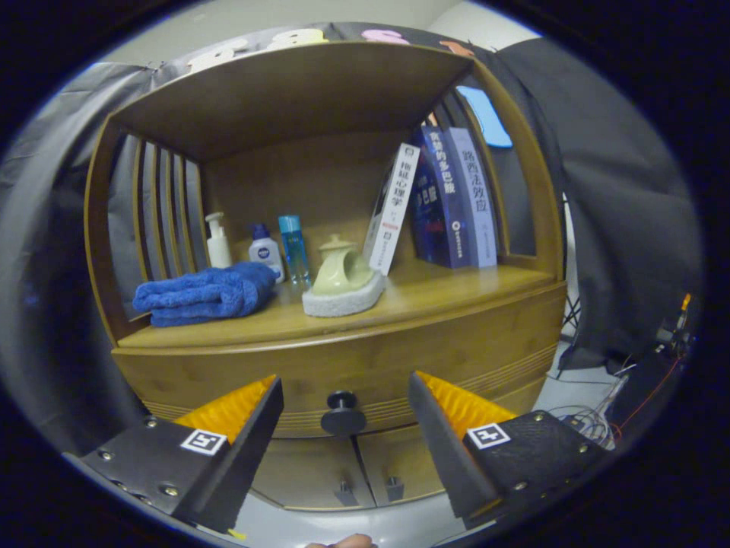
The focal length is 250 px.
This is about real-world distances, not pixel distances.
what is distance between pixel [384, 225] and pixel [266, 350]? 0.270 meters
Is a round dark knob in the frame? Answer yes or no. Yes
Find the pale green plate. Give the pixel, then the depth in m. Not in this picture
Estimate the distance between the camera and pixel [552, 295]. 0.222 meters
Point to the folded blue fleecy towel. [204, 294]
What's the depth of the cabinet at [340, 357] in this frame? 0.196 meters
